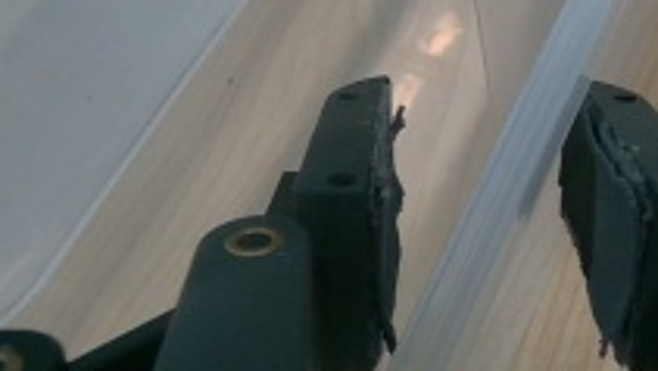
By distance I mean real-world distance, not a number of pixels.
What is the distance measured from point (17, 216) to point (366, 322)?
0.543 ft

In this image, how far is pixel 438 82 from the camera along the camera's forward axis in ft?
0.656

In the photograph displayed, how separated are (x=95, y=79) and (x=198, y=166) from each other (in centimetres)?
5.3

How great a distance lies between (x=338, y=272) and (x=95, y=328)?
132mm

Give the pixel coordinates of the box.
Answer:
(537,129)

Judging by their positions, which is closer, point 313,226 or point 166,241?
point 313,226

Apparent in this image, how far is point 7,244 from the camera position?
215mm

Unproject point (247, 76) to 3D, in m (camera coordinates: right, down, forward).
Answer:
(-0.025, -0.035, 0.219)

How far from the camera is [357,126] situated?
9.6 centimetres

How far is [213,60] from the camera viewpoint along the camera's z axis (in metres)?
0.225

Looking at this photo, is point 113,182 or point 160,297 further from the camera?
point 113,182

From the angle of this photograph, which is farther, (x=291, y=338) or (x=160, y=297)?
(x=160, y=297)

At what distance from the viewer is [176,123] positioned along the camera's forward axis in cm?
21.9

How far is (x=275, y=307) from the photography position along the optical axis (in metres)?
0.067

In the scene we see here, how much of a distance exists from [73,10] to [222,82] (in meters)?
0.067

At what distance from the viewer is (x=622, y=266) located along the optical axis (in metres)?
0.080

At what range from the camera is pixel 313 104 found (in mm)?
208

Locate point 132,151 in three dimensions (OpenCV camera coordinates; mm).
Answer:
(-59, -11, 218)
